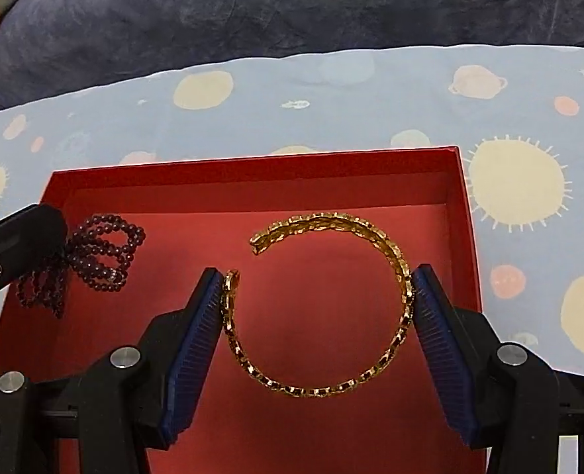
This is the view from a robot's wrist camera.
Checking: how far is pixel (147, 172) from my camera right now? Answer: Depth: 217 mm.
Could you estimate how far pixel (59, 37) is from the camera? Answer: 698 mm, roughly.
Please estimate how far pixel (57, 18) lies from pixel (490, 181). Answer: I'd say 879 mm.
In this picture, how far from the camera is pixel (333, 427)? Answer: Looks like 176 mm.
